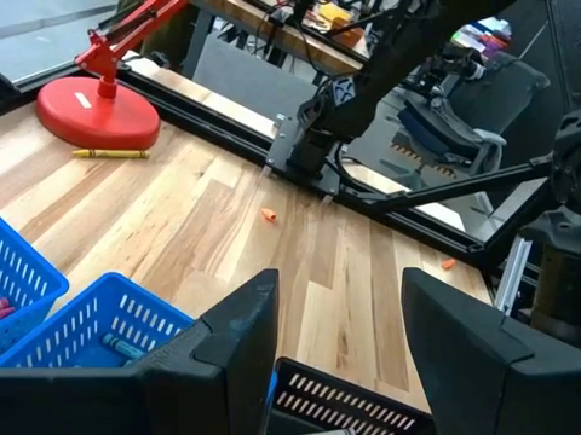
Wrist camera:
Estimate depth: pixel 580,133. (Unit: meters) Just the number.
0.257
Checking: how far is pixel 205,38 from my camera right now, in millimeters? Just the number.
1553
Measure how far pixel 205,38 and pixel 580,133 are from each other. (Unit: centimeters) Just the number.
154.4
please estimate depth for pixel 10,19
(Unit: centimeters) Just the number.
248.7
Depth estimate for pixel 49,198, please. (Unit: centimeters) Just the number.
40.9
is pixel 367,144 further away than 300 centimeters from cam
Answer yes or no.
no
